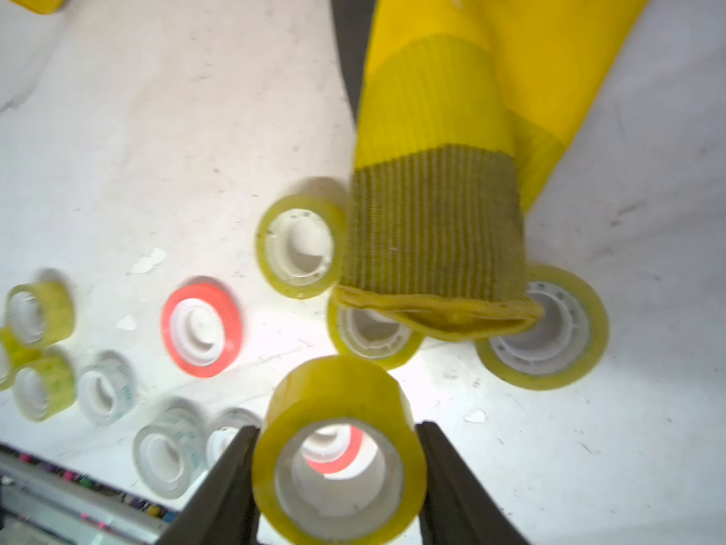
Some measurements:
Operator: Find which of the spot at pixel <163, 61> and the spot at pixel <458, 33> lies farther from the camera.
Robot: the spot at pixel <163, 61>
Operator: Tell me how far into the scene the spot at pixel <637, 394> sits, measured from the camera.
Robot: 14.3 centimetres
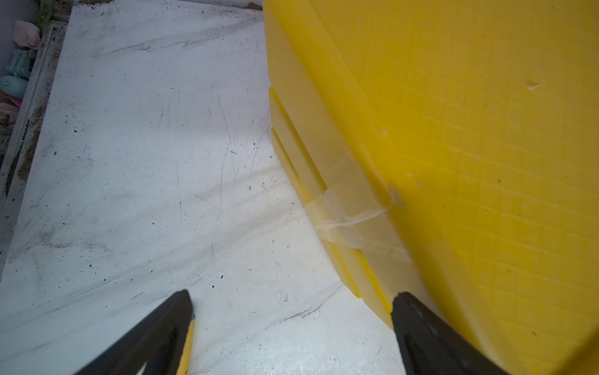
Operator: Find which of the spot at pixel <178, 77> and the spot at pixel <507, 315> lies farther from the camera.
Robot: the spot at pixel <178, 77>
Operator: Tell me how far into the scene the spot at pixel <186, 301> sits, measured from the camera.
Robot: 8.9 centimetres
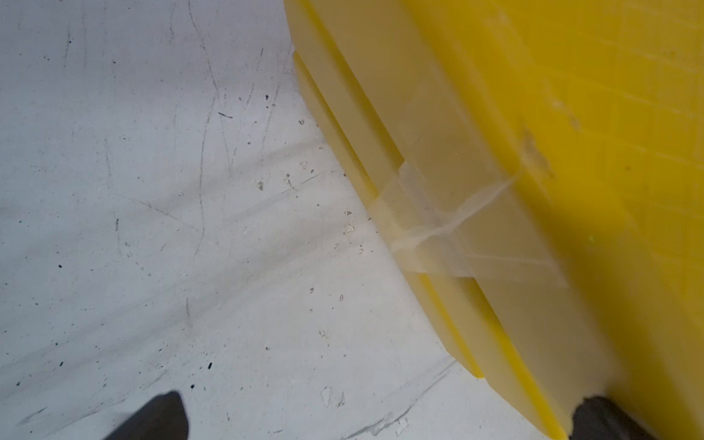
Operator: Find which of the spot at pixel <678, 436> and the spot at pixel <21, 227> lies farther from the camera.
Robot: the spot at pixel <21, 227>
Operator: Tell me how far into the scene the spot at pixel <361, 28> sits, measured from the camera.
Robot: 10.2 centimetres
